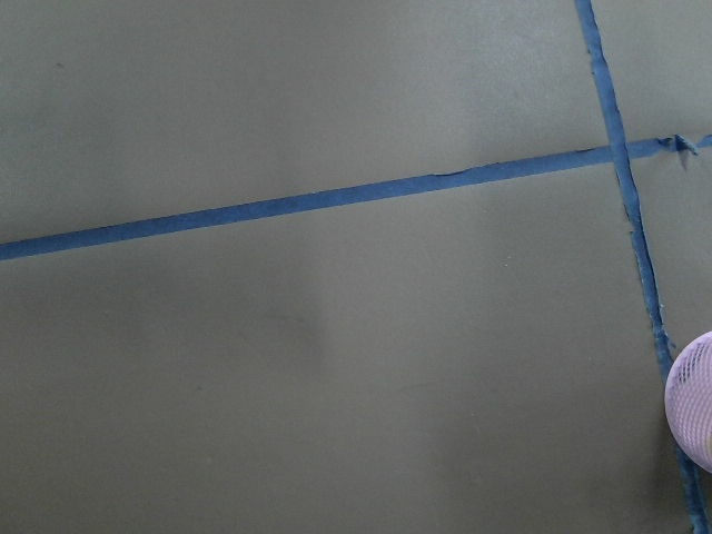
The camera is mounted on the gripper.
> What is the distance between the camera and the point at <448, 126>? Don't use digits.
thirty-one centimetres
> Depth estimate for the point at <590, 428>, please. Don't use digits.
twenty-nine centimetres
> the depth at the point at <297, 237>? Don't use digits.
thirty centimetres
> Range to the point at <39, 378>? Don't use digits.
thirty centimetres
